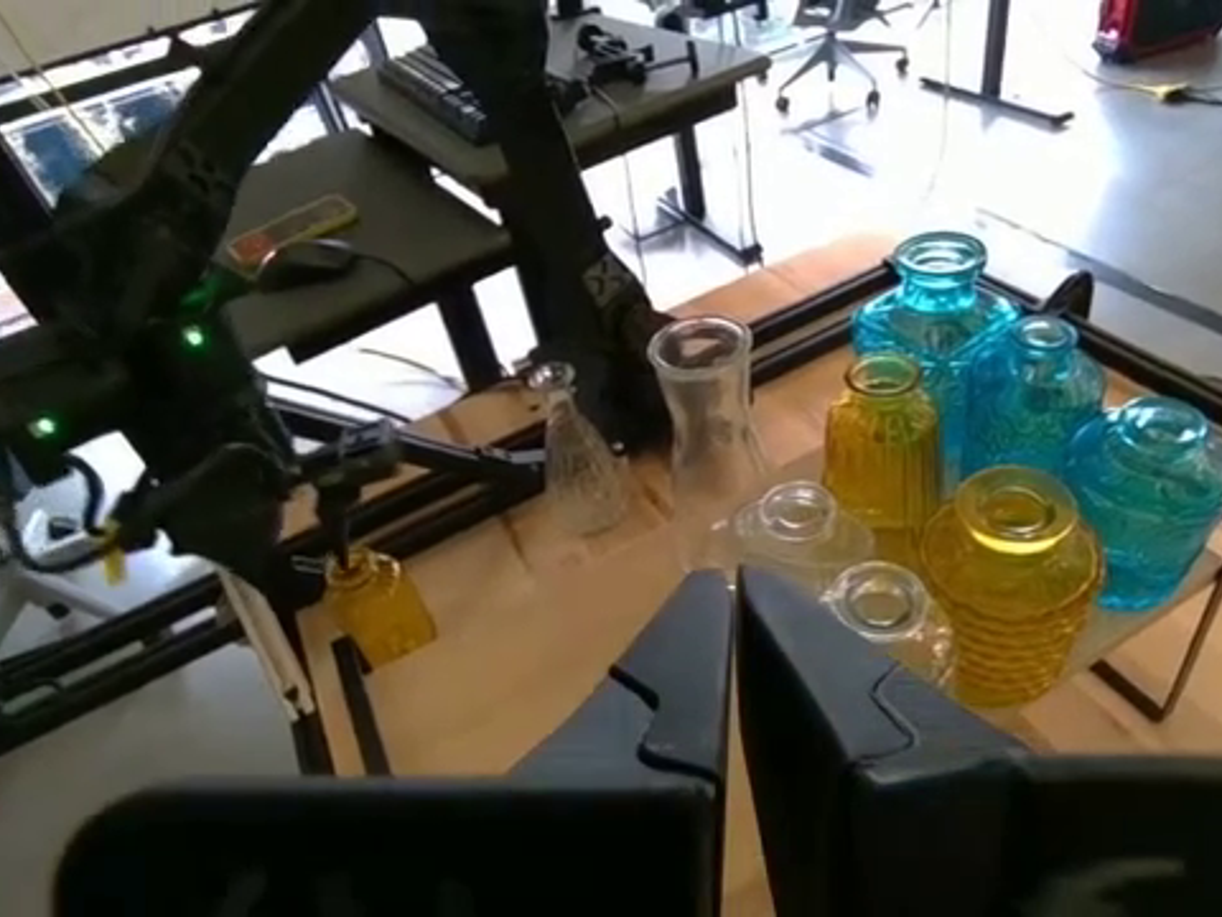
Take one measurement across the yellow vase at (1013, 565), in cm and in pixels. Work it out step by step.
Physical size ≈ 10.0 cm
Endpoints: (988, 469), (1045, 688)
Size in pixels = √((1045 − 988)² + (688 − 469)²) = 226 px
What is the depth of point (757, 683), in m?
0.085
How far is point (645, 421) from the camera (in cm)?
76.8
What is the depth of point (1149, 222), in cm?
244.6
